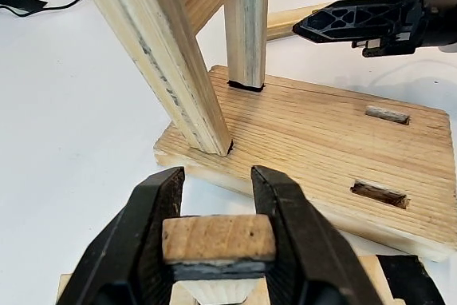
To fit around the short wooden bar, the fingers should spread 1.8 cm.
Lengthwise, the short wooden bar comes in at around 3.1 cm.
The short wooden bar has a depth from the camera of 6.6 cm.
